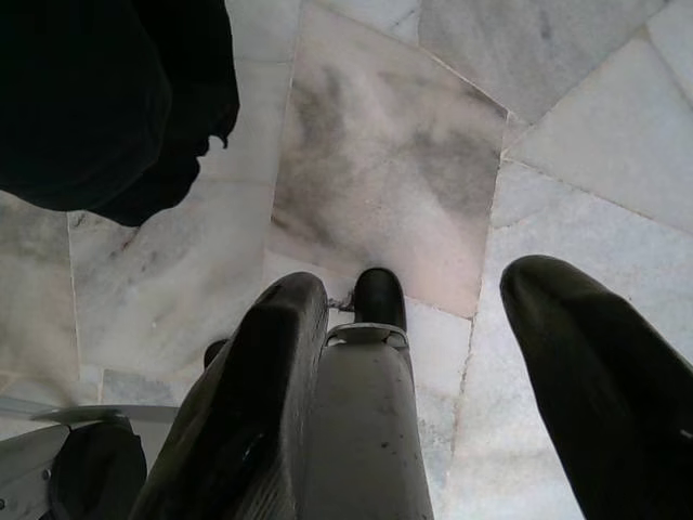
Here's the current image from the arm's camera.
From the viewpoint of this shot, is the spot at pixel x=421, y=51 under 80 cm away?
yes
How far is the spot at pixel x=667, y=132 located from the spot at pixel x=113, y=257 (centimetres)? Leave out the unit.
81.8
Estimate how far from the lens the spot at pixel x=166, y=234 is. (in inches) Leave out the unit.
26.3
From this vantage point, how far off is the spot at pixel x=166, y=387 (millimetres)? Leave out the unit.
671
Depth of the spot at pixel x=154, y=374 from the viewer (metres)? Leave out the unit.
0.673
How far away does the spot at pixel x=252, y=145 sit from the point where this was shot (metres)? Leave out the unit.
0.651
